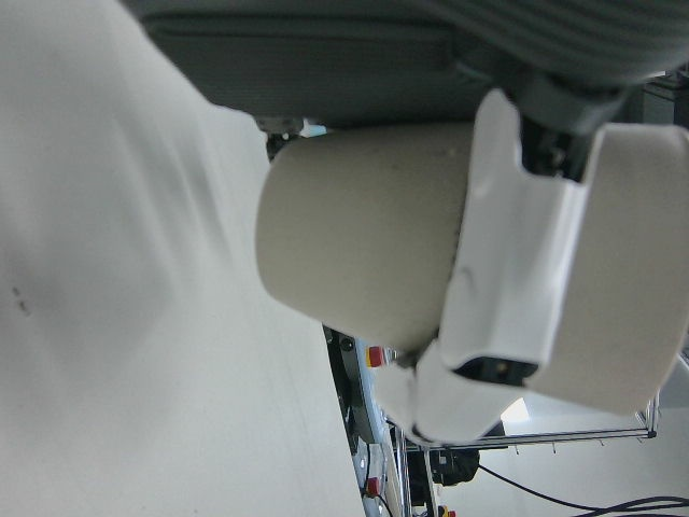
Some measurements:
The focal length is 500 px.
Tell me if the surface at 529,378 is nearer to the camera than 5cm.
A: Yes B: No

B: No

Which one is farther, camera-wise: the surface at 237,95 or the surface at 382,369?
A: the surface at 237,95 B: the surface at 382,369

B: the surface at 382,369

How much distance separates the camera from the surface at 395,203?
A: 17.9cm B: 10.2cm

B: 10.2cm

